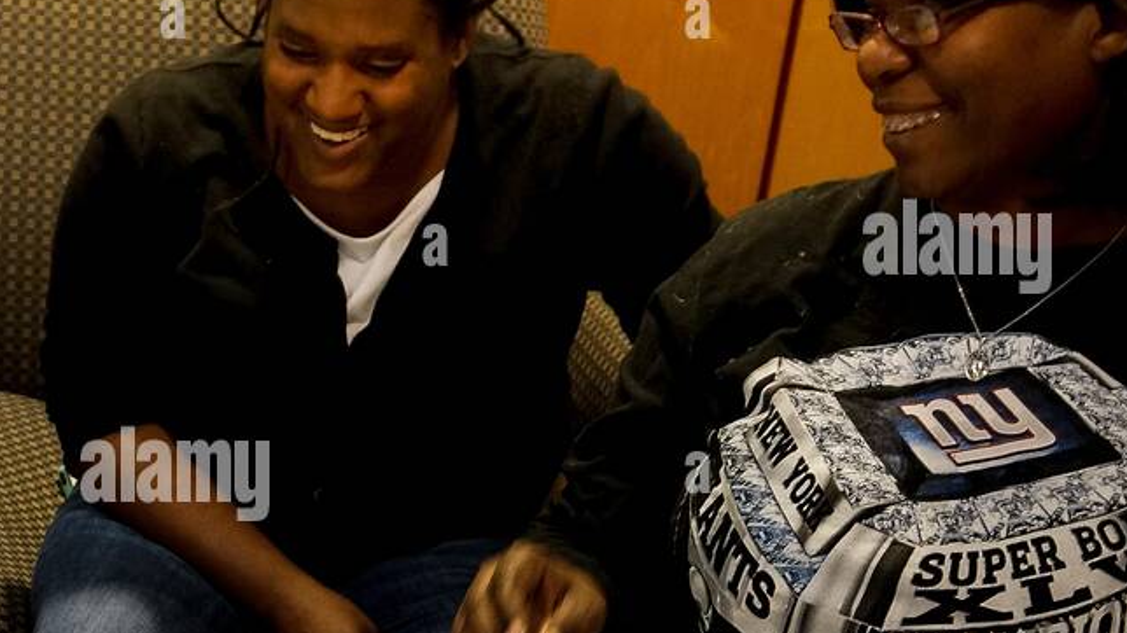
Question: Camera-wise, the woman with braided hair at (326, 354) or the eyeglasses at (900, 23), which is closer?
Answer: The eyeglasses

